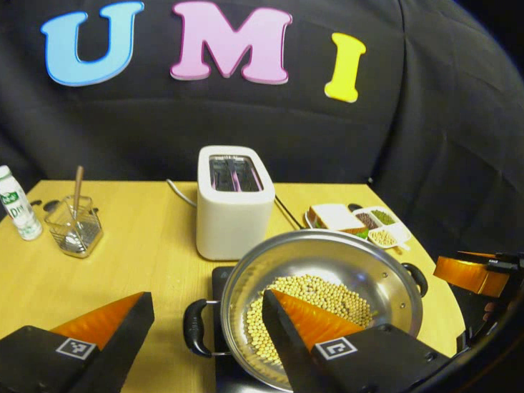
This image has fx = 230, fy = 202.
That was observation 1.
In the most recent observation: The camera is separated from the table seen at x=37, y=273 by 25.5 centimetres.
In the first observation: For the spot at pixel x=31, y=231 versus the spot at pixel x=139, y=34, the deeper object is the spot at pixel x=139, y=34.
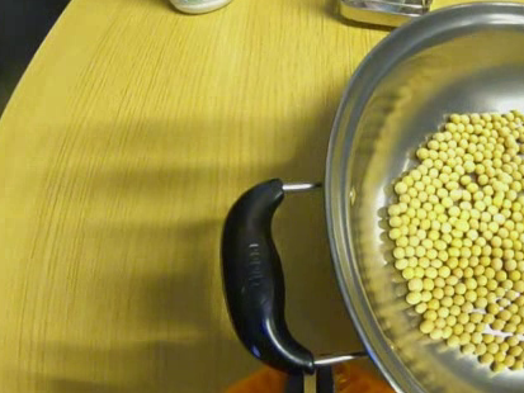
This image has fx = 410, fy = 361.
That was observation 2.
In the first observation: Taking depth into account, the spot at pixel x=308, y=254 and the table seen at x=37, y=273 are 51.0 centimetres apart.
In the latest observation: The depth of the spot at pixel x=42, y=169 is 24.6 centimetres.
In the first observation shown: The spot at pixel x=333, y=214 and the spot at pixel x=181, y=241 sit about 35.2 centimetres from each other.
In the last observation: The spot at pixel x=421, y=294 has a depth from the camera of 18.6 centimetres.
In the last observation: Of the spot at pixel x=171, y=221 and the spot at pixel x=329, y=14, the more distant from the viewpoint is the spot at pixel x=329, y=14.
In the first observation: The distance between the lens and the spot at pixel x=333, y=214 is 52.9 centimetres.
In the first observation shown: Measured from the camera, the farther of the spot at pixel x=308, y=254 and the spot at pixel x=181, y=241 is the spot at pixel x=181, y=241.
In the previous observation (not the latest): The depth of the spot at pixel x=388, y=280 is 30.6 centimetres.
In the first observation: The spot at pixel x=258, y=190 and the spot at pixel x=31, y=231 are 51.3 centimetres apart.
